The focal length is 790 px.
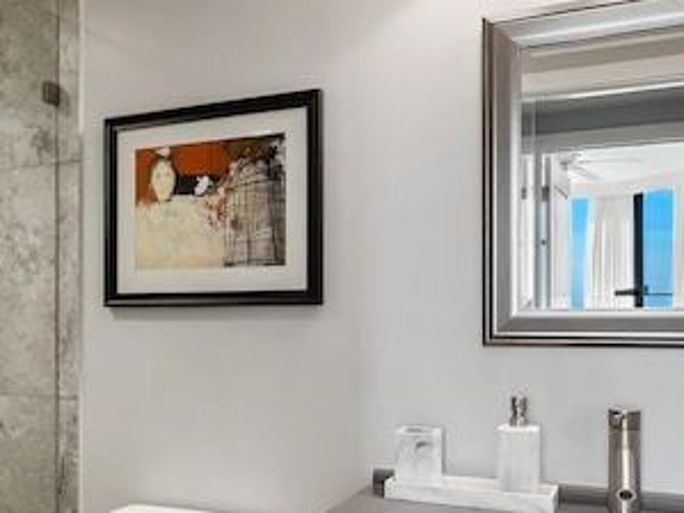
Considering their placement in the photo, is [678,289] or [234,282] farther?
[234,282]

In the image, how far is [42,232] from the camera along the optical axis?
1990mm

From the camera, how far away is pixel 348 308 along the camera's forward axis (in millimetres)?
1764

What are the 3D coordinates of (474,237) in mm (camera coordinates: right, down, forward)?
(266, -36, 1683)

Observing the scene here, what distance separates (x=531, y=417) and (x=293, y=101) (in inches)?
33.9

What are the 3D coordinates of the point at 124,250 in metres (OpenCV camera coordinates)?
(-0.56, -0.01, 1.97)

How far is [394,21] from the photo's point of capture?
1.78m

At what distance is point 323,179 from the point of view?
1.81 m

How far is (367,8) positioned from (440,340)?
2.46ft

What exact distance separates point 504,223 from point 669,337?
370 mm

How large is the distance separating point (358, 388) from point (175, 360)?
0.48 m

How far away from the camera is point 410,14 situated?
1.77 meters

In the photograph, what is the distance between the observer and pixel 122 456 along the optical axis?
1939 millimetres

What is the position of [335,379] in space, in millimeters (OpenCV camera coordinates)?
(-20, 277, 1763)

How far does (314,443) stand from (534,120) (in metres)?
0.83

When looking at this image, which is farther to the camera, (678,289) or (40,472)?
(40,472)

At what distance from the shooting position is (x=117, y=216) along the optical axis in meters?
1.99

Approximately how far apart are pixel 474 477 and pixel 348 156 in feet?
2.43

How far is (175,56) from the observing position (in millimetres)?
1978

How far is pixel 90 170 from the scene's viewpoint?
205cm
